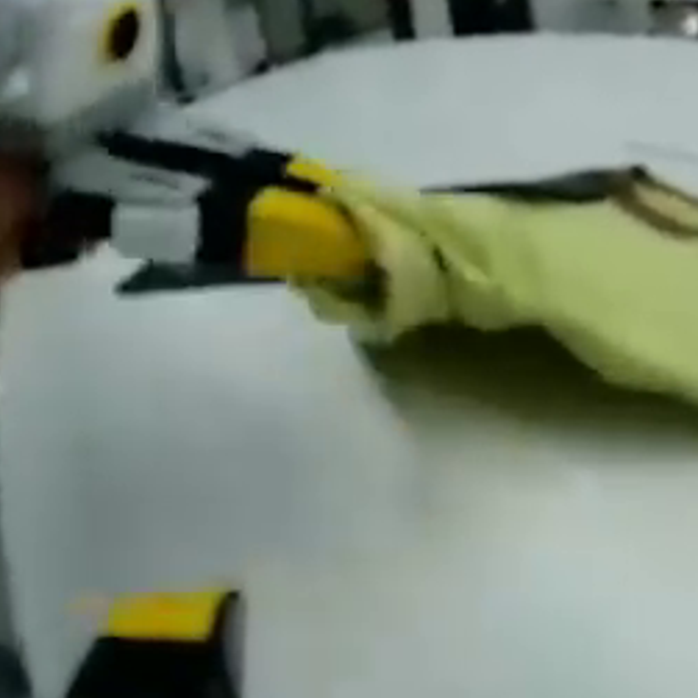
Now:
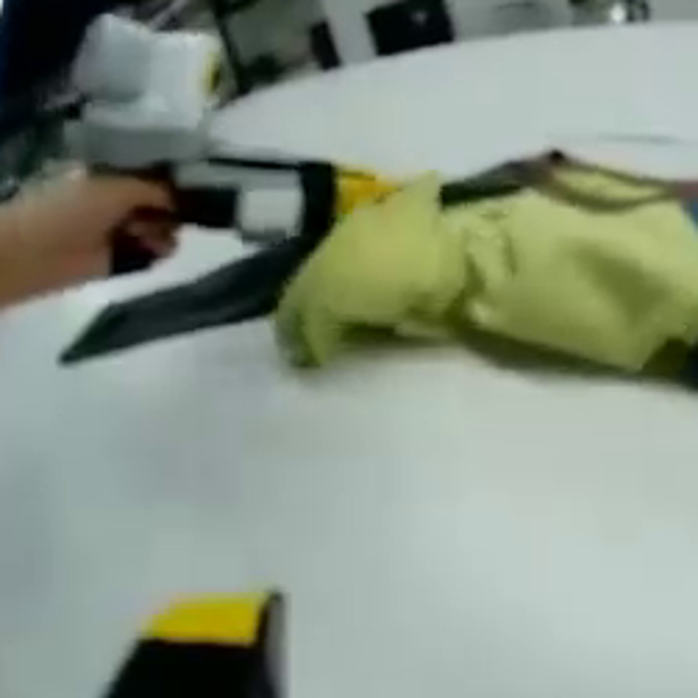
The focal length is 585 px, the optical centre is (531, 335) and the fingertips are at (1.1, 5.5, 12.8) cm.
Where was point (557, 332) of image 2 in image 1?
[625, 356]
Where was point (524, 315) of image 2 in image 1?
[593, 332]
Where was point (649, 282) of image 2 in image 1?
out of view
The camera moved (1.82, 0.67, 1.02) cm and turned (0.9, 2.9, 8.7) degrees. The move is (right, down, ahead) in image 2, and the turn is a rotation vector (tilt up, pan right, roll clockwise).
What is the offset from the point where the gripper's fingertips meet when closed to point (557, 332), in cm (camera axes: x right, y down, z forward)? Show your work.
Match in image 1: (625, 356)
Lens distortion: small
Corrected for the turn = (625, 356) rotated by (-0.9, -2.9, -8.7) degrees = (598, 353)
Disparity in x = 598 - 557 = 41 px
Pixels from centre = 598 - 531 = 67 px
Depth = (focal length * move right - pixels from centre * move ahead) / disparity = (585 * 1.82 - 67 * 1.02) / 41 = (1064.7 - 68.34) / 41 = 996.36 / 41 = 24.3 cm
Right of the camera = (x - centre x) * depth / focal length = (557 - 531) * 24.3 / 585 = 1.1 cm
Down from the camera = (y - centre y) * depth / focal length = (332 - 335) * 24.3 / 585 = -0.1 cm
Offset = (right, down, depth) - fingertips = (1.1, -0.1, 24.3) - (1.1, 5.5, 12.8) = (0.0, -5.6, 11.5) cm
Is that point where the fingertips would close? no
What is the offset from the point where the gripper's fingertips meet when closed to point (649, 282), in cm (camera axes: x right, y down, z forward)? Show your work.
Match in image 1: out of view, so can't triangulate
Estimated depth ≈ 22.2 cm
Right of the camera = (x - centre x) * depth / focal length = (649 - 531) * 22.2 / 585 = 4.5 cm
Down from the camera = (y - centre y) * depth / focal length = (282 - 335) * 22.2 / 585 = -2.0 cm
Offset = (right, down, depth) - fingertips = (4.5, -2.0, 22.2) - (1.1, 5.5, 12.8) = (3.4, -7.5, 9.4) cm
Is that point where the fingertips would close? no
